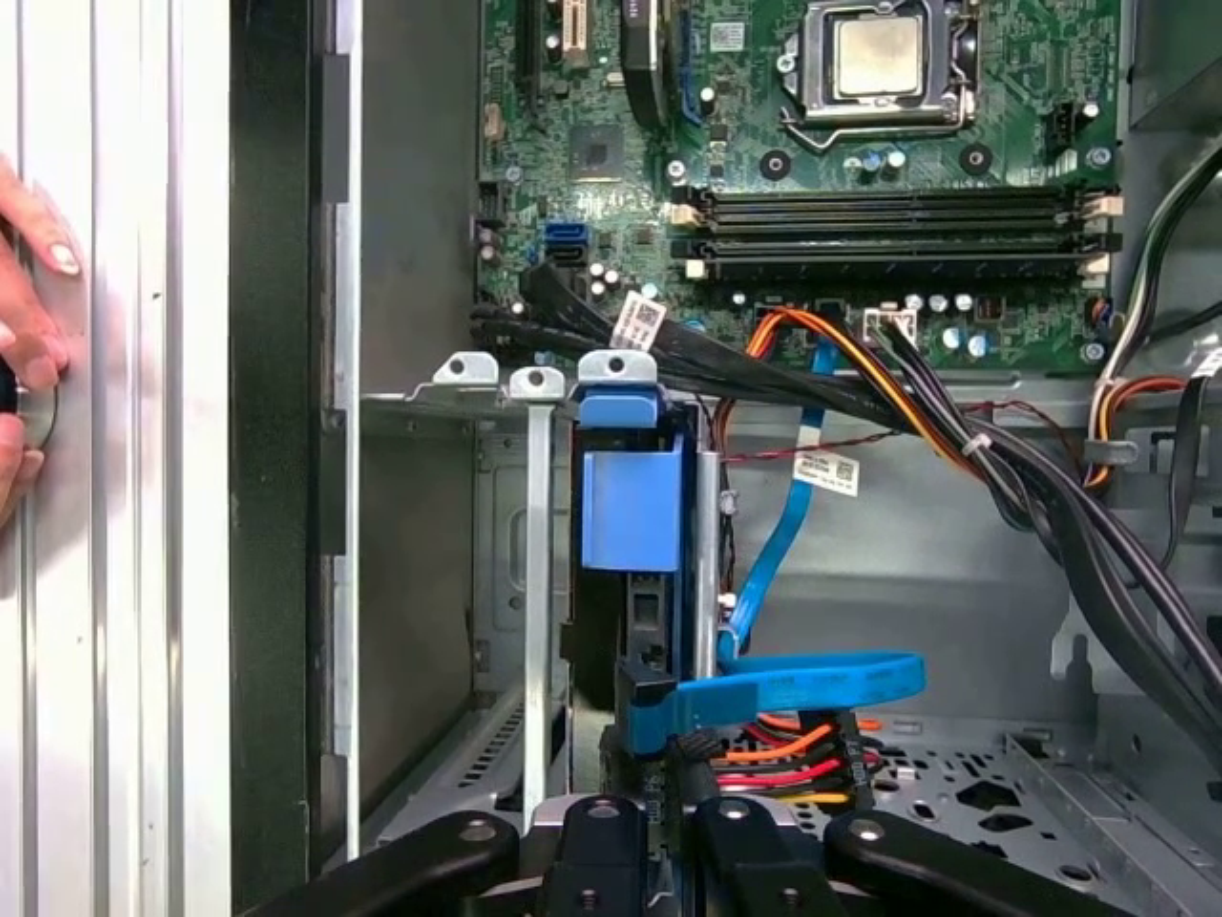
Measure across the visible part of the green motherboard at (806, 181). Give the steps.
Actual size ≈ 24.3 cm
Opposite edges: (479, 176), (1113, 186)
Size in the image = √((1113 − 479)² + (186 − 176)²) = 634 px
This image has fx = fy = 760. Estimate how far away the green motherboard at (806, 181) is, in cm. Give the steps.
Distance from the camera = focal length × actual size / size in the image = 760 × 24.3 / 634 = 29.1 cm
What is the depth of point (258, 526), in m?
0.163
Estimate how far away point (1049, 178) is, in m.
0.286
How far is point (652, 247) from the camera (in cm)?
30.6
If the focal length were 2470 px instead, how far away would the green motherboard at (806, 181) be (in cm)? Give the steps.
Distance from the camera = focal length × actual size / size in the image = 2470 × 24.3 / 634 = 94.7 cm
